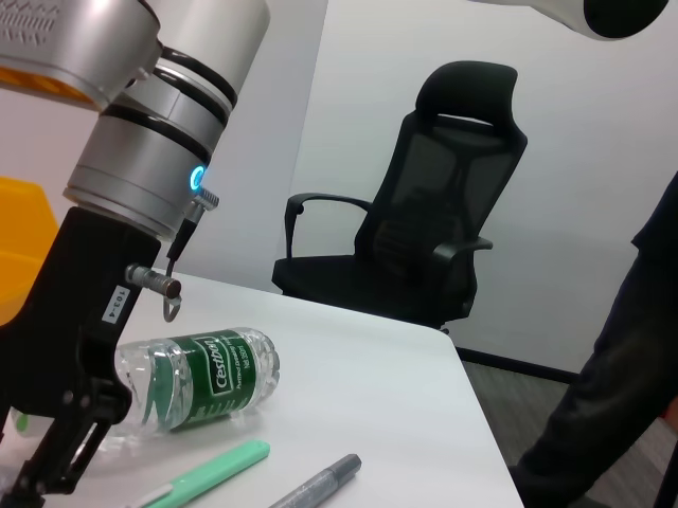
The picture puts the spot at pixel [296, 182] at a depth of 2.70 meters.
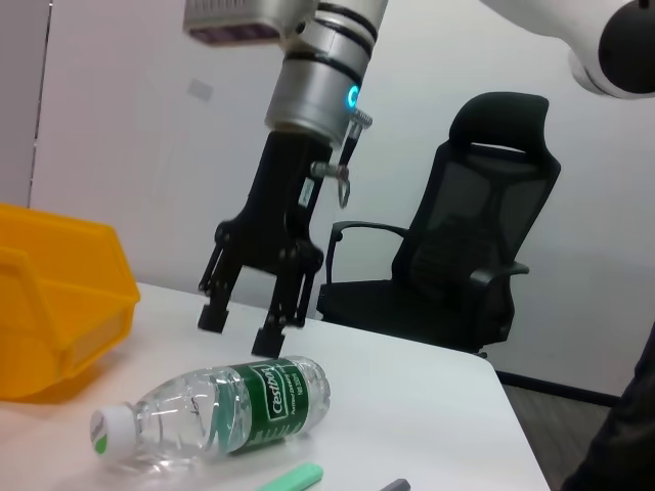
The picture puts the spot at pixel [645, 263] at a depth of 2.73 meters.
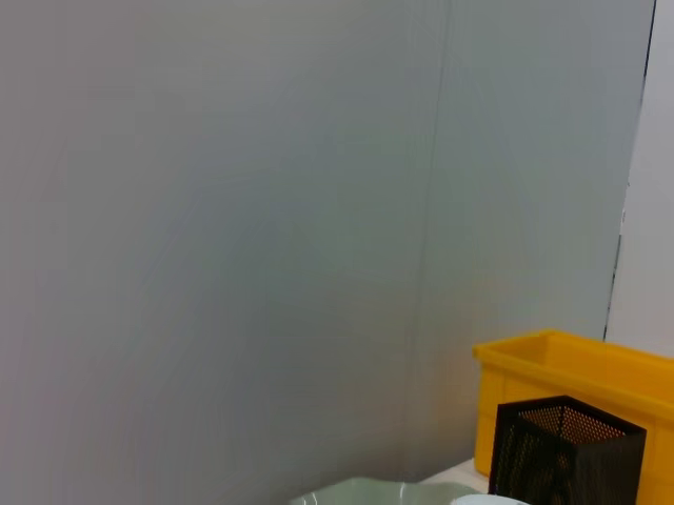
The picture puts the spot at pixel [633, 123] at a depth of 0.82 meters.
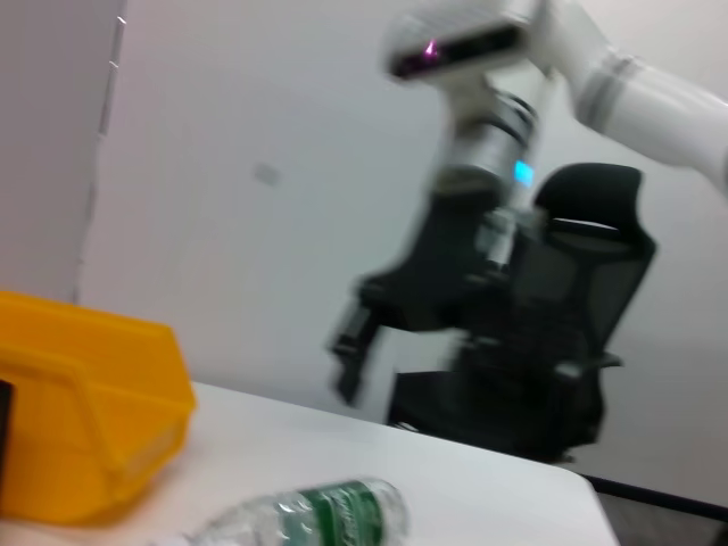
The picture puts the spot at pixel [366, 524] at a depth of 0.45 meters.
